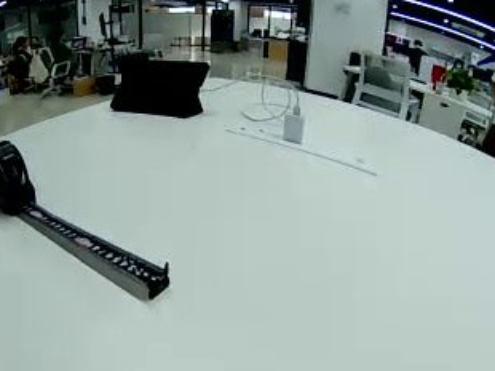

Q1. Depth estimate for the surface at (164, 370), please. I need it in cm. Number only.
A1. 19.7

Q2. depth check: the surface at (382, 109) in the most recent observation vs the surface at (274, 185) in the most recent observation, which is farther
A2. surface at (382, 109) in the most recent observation

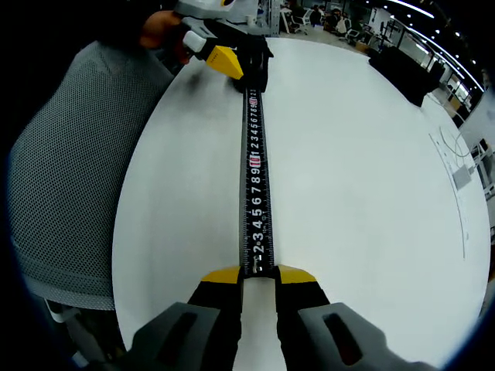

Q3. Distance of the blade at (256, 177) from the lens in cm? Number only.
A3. 14.5

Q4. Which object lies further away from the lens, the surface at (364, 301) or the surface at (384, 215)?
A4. surface at (384, 215)

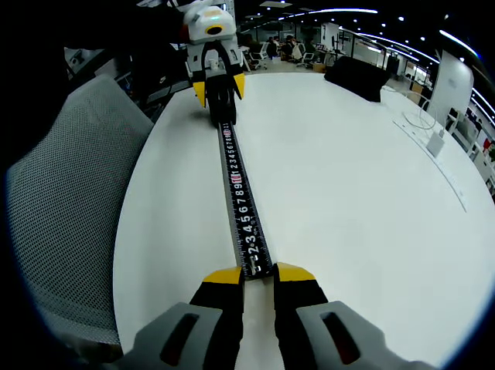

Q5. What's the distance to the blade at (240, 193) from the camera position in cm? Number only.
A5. 16.2

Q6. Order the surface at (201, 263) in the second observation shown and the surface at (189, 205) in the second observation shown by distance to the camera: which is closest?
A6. surface at (201, 263) in the second observation shown

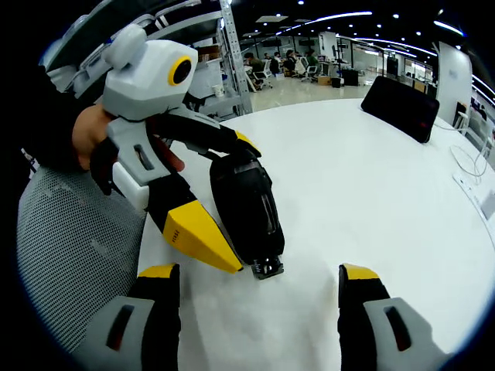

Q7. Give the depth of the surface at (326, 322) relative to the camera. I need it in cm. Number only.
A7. 9.6

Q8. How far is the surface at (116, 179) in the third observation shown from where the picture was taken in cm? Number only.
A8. 20.8

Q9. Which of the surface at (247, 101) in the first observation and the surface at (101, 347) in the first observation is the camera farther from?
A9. surface at (247, 101) in the first observation

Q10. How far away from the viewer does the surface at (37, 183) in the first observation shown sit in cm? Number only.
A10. 42.7

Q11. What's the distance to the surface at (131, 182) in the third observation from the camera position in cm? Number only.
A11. 20.5

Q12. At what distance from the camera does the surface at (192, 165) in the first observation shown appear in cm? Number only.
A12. 50.2

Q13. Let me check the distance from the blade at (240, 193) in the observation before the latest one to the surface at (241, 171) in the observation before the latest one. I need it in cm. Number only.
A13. 3.2

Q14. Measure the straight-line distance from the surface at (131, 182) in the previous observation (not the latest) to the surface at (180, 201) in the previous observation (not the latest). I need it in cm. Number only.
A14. 11.4

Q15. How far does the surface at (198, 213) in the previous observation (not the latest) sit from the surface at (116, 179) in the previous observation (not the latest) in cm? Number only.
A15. 18.8

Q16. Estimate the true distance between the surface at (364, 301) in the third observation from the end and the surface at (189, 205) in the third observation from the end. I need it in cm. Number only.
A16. 19.9

